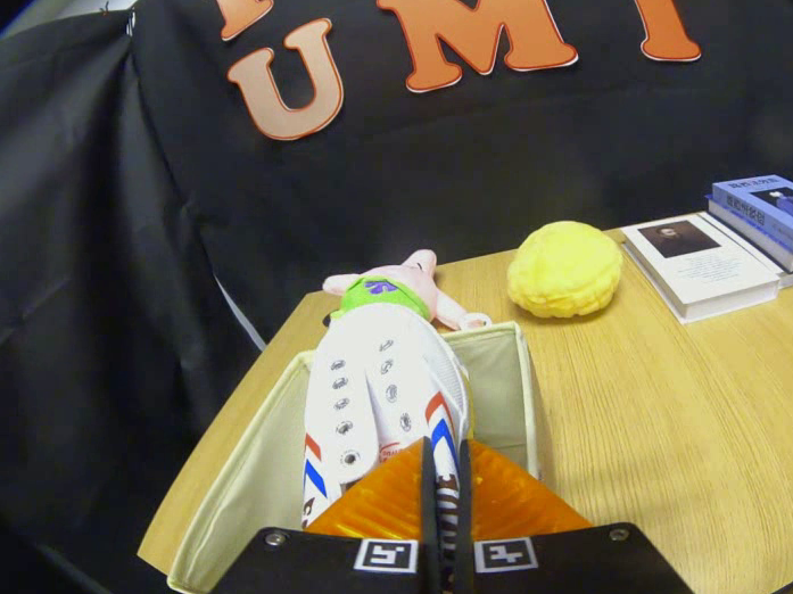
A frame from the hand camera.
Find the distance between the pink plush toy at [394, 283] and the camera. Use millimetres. 507 mm
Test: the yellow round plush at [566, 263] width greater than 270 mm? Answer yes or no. no
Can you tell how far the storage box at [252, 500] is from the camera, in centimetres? 18.9 cm
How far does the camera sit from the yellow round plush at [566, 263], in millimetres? 449 mm
